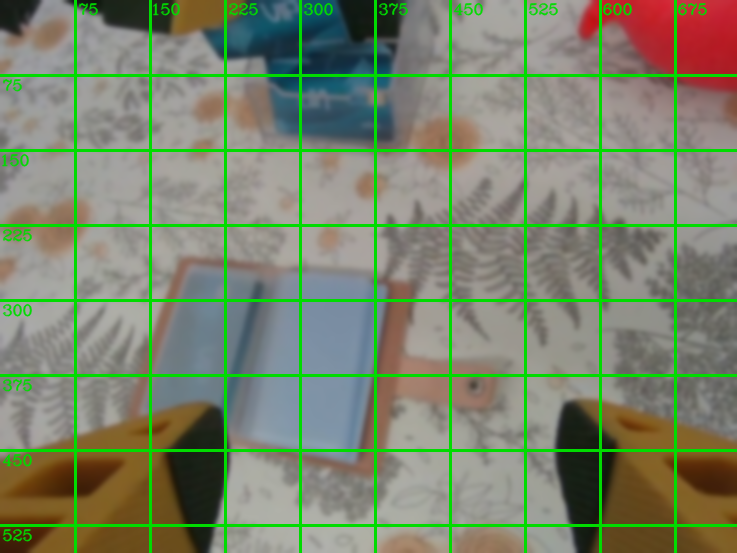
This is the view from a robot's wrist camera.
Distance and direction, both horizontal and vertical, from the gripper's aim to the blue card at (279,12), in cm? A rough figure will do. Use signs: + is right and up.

-6, +6

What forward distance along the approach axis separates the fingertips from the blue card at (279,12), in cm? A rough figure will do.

23

